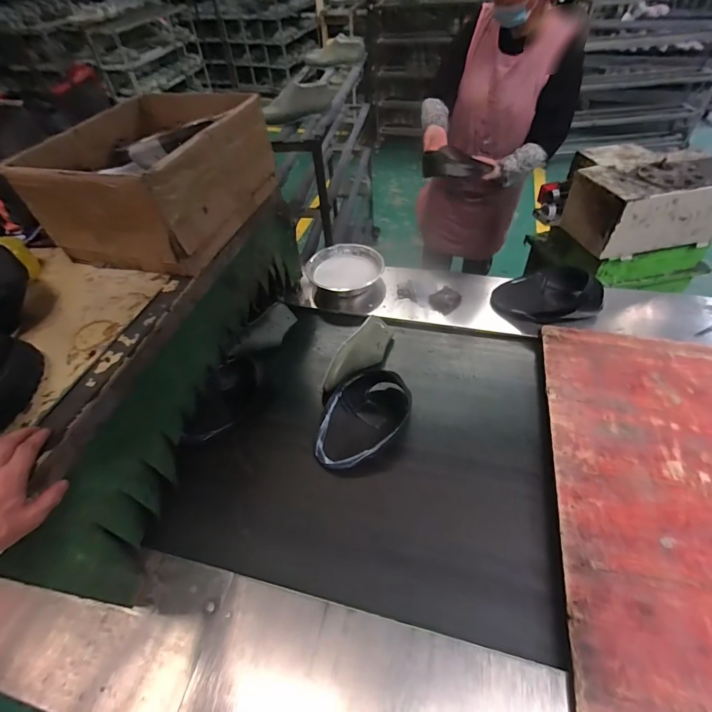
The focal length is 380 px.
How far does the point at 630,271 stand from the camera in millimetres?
1312

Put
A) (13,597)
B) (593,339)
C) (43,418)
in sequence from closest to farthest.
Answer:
(43,418), (13,597), (593,339)

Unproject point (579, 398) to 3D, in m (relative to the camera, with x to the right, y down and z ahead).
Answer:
(0.522, 0.098, 0.888)

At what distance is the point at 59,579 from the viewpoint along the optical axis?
513 mm

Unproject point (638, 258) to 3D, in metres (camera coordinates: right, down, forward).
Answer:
(0.942, -0.326, 1.268)

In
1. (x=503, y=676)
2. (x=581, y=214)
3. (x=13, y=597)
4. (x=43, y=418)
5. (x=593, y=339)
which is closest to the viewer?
(x=43, y=418)

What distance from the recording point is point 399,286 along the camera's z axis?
1263 millimetres

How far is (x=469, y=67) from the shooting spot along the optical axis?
140.0 cm

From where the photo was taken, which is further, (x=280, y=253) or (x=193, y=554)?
(x=280, y=253)

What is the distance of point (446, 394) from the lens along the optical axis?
0.971 m

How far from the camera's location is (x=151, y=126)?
37.15 inches

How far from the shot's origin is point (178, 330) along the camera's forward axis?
67.6 cm

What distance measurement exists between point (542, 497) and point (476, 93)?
1.421 metres

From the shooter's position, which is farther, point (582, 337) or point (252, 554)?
point (582, 337)

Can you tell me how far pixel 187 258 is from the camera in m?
0.689

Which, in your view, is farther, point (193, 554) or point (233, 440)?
point (233, 440)

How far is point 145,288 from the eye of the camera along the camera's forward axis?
0.695 m

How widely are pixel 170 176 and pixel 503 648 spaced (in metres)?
0.930

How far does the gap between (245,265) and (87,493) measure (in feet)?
1.773

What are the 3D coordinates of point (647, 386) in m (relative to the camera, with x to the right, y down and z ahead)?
(0.698, 0.073, 0.912)

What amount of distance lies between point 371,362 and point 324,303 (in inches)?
14.66

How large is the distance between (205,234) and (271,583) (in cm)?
65.4

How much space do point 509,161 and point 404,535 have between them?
4.297 ft
